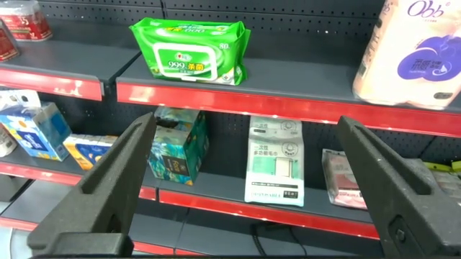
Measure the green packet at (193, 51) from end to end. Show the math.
Actual size ~ 17.9 cm
Edges: (140, 49), (243, 53)
Size in pixels = sqrt((243 - 140)**2 + (53 - 49)**2) = 103 px
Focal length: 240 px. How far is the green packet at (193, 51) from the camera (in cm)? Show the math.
Distance from the camera = focal length * actual size / size in pixels = 240 * 17.9 / 103 = 41.7 cm
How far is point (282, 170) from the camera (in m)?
0.682
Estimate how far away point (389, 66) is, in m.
0.364
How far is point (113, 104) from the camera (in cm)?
82.1
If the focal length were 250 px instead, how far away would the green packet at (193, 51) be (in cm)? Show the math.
Distance from the camera = focal length * actual size / size in pixels = 250 * 17.9 / 103 = 43.4 cm
